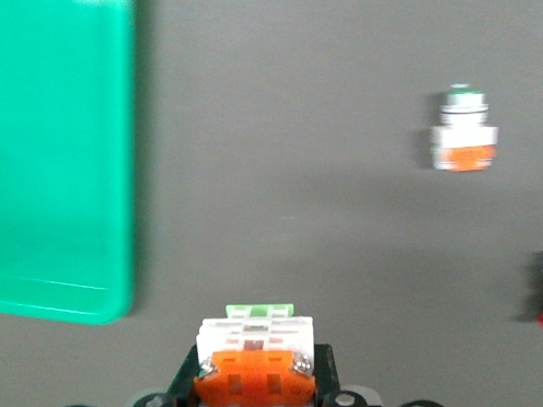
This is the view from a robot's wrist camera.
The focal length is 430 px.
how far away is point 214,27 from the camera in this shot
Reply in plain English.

0.346 m.

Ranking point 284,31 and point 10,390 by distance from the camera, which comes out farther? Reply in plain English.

point 10,390

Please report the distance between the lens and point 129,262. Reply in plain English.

I'd estimate 0.391 m.

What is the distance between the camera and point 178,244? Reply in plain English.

Approximately 0.407 m.

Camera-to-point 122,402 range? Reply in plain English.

Around 0.474 m.

